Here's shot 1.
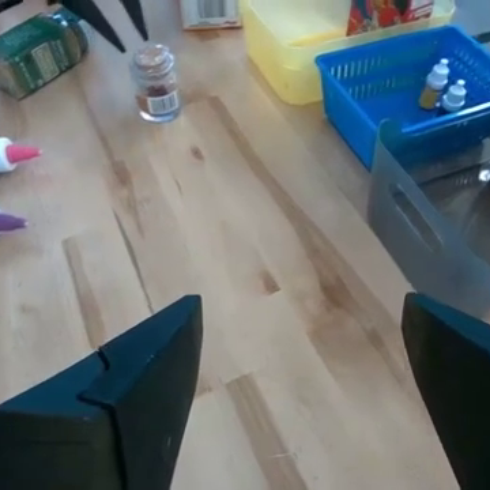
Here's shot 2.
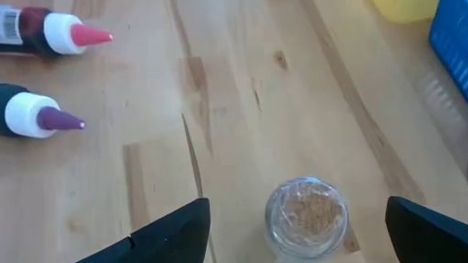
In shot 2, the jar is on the right.
